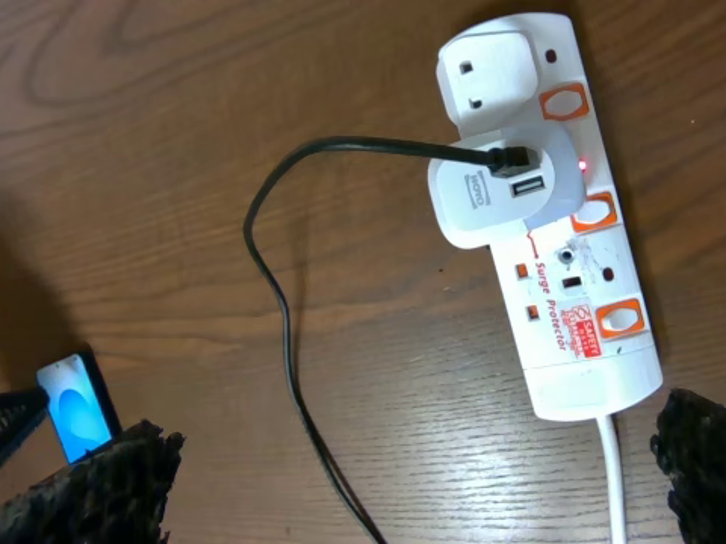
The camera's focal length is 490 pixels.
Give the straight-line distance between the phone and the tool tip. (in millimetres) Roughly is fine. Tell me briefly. It measures 430 mm.
